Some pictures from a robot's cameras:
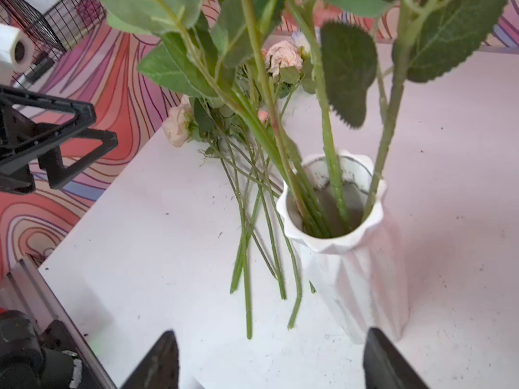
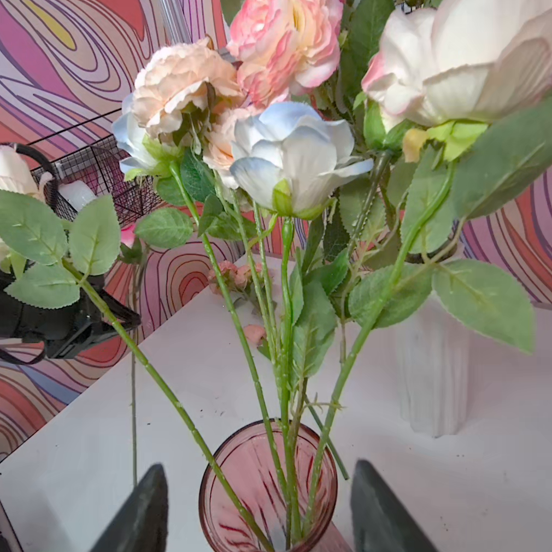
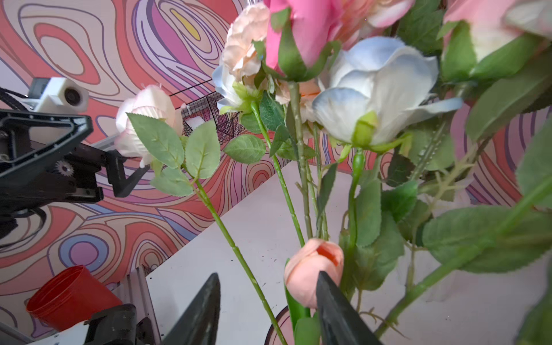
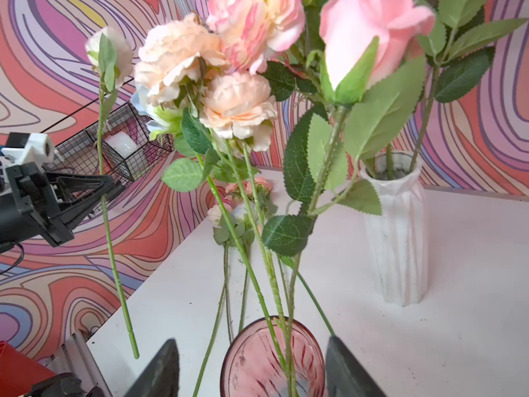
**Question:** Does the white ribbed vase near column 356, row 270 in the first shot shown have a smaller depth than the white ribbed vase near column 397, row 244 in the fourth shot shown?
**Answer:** Yes

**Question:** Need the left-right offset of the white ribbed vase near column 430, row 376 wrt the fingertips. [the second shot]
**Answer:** Right by 0.207 m

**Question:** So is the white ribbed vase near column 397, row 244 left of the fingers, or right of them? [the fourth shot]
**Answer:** Right

